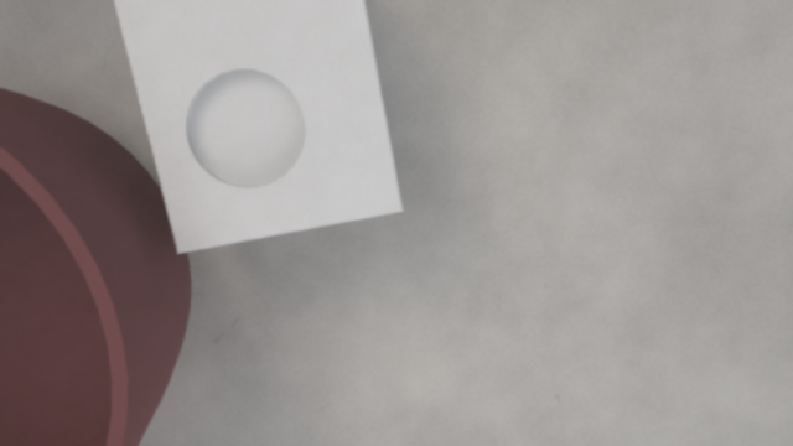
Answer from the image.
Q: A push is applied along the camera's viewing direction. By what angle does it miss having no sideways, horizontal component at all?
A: about 11 deg
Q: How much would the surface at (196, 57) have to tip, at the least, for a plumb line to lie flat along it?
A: about 90 deg
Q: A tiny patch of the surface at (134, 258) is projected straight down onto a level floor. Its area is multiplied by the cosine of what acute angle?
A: about 89 deg
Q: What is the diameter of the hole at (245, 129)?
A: about 2.9 cm
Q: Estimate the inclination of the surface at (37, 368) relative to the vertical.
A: about 90 deg
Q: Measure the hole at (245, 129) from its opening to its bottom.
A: about 0.4 cm
